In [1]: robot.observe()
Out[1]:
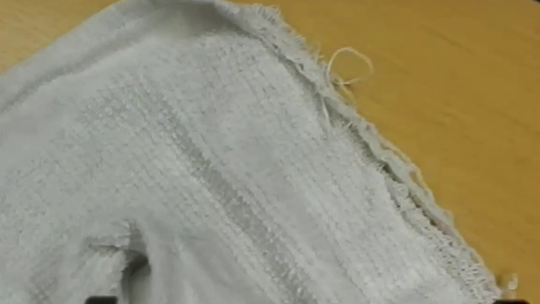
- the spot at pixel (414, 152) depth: 14 inches.
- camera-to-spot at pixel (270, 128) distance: 14 inches.
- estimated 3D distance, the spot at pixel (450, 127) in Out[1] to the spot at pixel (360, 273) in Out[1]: 4 inches.
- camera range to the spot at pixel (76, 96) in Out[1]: 13 inches.
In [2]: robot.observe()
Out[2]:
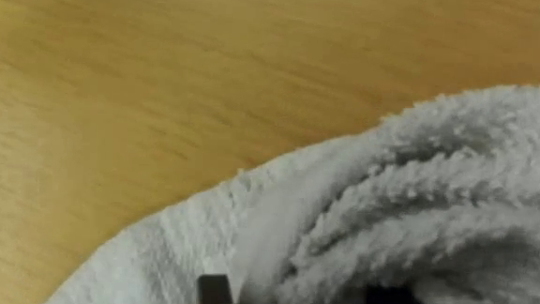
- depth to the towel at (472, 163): 6 inches.
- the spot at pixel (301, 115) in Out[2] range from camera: 8 inches.
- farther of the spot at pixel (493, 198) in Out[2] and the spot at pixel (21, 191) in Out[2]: The spot at pixel (21, 191) in Out[2].
